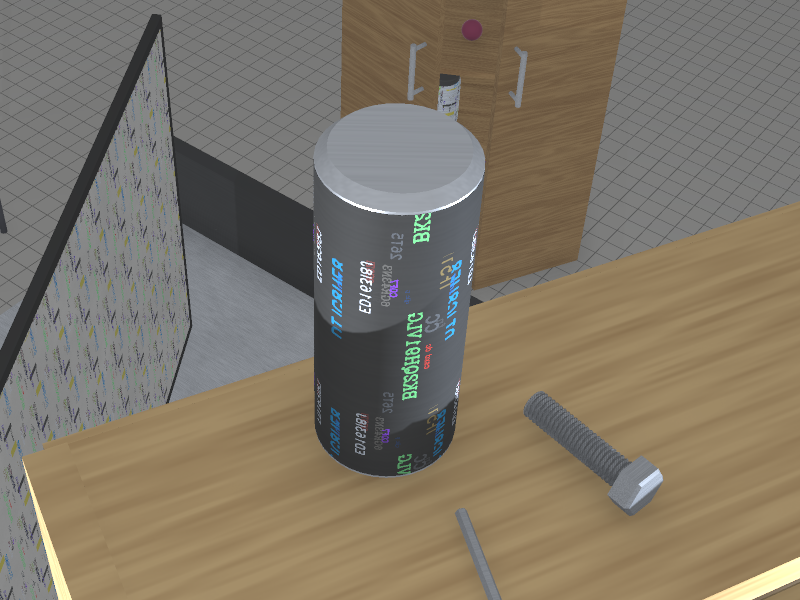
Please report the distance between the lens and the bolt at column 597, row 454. 46.2cm
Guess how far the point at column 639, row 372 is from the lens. 51.0cm
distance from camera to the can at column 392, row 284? 39.4cm
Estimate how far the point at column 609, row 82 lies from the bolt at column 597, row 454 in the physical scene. 207.9cm
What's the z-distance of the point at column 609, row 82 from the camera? 245.9cm
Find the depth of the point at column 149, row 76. 102.0cm
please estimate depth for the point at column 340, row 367 42.9cm
